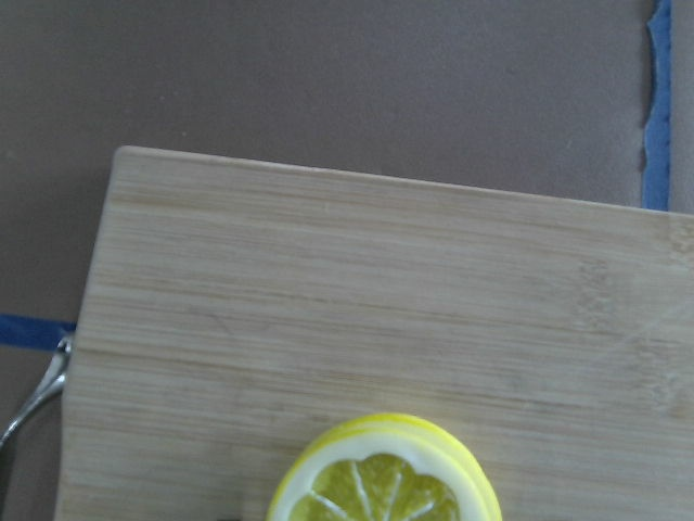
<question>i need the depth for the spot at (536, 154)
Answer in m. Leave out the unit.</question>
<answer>0.186</answer>
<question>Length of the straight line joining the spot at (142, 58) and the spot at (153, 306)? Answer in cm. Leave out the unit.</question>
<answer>9.8</answer>
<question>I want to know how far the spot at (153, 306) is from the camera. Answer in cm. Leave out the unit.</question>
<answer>15.4</answer>
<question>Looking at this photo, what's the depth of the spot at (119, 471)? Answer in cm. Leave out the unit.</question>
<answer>14.6</answer>
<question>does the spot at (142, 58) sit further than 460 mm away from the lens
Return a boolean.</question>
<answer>false</answer>
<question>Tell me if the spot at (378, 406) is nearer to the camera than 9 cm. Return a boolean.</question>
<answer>false</answer>
